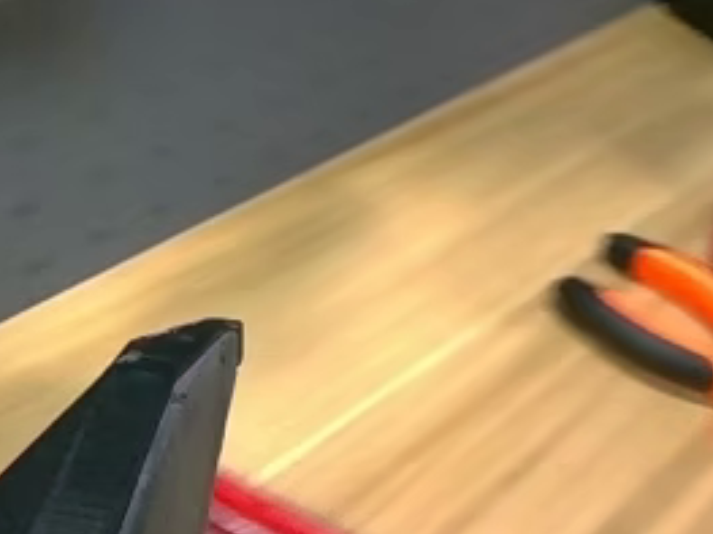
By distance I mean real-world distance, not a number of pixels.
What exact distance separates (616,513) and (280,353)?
129 millimetres

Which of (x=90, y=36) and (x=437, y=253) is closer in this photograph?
(x=90, y=36)

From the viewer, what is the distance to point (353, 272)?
40.6cm

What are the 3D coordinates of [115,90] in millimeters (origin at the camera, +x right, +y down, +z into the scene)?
(-72, -52, 329)

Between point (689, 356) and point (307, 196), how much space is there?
6.38 inches

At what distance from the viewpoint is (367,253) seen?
0.413 meters

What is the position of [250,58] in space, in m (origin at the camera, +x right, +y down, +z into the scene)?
(-0.035, -0.069, 0.364)

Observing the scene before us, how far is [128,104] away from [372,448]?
0.133 meters

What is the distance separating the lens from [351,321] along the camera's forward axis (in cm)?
38.9

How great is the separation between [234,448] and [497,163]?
18.0cm

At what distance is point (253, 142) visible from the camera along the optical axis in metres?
0.389

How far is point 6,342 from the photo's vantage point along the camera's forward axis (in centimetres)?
35.1

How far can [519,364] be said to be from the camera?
14.76 inches

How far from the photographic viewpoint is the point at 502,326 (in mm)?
388

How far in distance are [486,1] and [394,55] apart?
0.180ft

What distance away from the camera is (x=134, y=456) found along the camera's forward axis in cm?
9.4

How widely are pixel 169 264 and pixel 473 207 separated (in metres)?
0.124

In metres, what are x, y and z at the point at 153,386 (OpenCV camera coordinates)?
(-0.019, 0.012, 0.103)

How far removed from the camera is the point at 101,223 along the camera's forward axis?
0.352 metres
